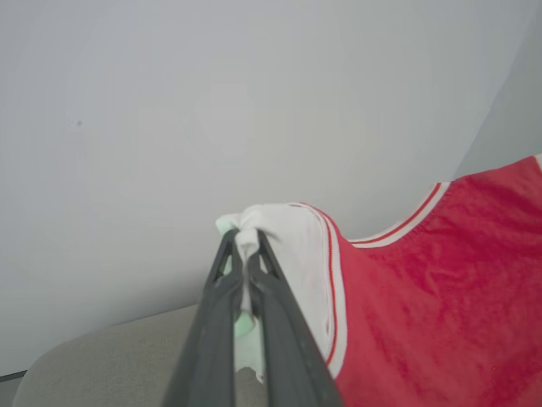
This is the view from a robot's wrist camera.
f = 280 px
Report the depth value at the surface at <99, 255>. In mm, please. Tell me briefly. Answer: 503 millimeters.
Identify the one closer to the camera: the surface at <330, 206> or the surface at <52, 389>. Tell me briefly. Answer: Should be the surface at <52, 389>.
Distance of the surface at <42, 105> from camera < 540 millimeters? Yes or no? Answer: yes
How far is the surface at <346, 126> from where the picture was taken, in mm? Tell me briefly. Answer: About 501 millimeters.
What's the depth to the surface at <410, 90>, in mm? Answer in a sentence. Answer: It's 501 millimeters away.
